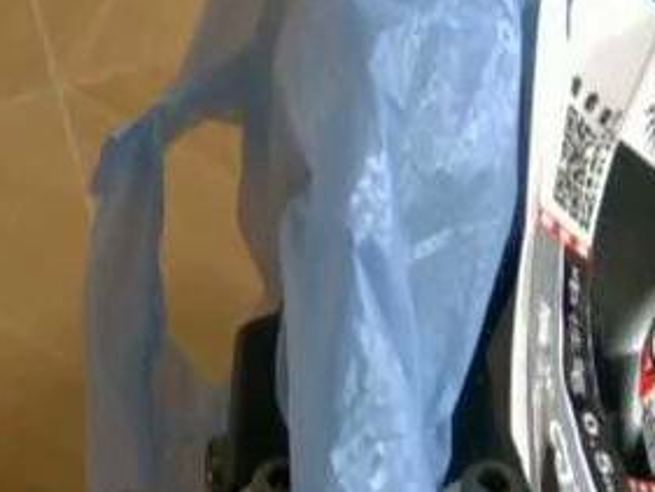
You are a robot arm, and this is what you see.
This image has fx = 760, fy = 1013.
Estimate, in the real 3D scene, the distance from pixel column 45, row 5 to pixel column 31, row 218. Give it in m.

0.147 m

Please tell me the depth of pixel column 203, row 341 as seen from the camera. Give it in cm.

49.4 cm

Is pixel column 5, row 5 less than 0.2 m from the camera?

no

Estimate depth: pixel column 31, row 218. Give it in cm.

50.9 cm

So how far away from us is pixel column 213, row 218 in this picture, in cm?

54.0 cm

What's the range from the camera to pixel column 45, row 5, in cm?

58.3 cm

